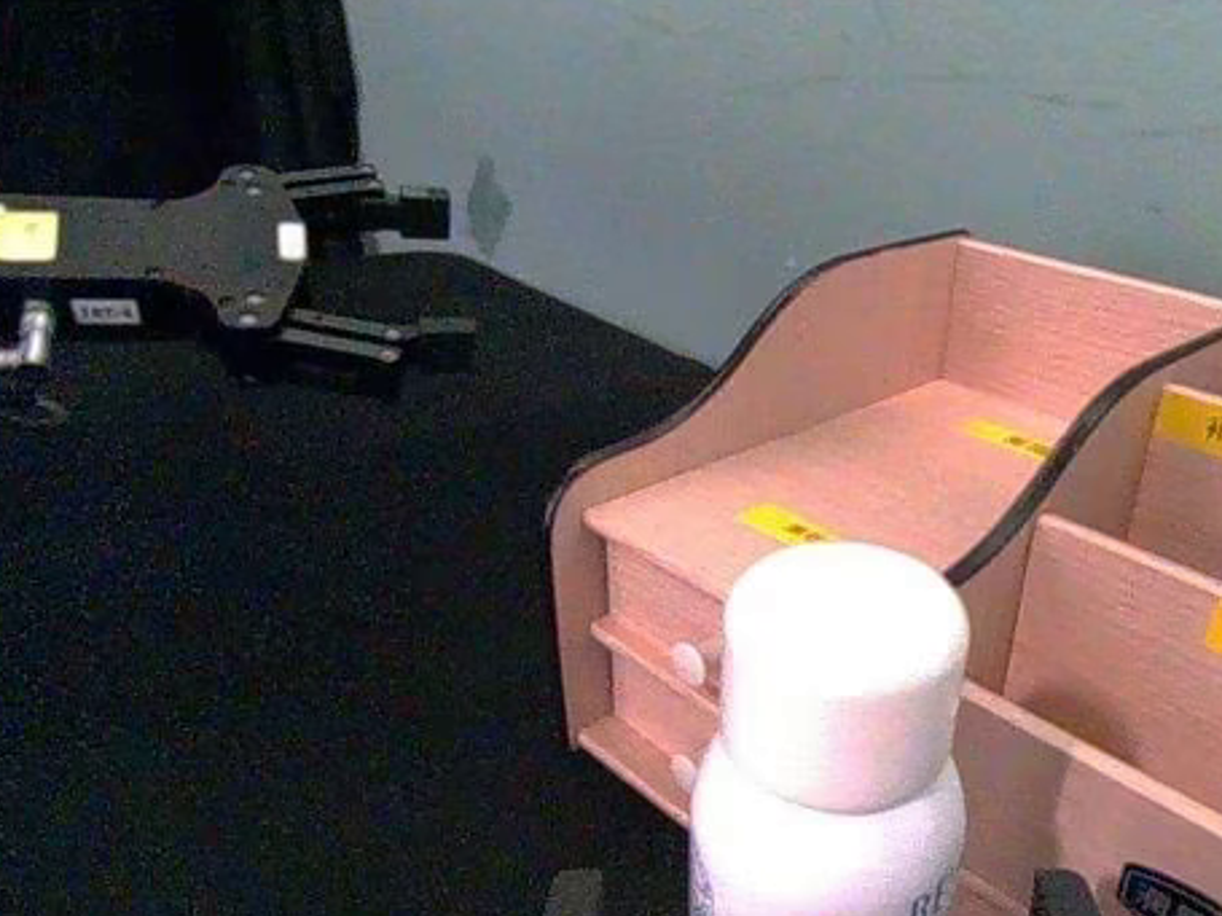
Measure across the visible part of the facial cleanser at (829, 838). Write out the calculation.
Physical span ≈ 4.2 cm
Opposite edges: (691, 836), (962, 840)
Apparent span = √((962 − 691)² + (840 − 836)²) = 271 px
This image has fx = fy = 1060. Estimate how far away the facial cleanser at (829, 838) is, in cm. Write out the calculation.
Distance = focal length × physical span / apparent span = 1060 × 4.2 / 271 = 16.4 cm
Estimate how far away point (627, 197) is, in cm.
67.7
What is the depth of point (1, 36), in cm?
77.0
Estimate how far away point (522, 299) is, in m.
0.772
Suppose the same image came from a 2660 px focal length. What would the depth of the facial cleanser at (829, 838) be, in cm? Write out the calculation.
Distance = focal length × physical span / apparent span = 2660 × 4.2 / 271 = 41.2 cm
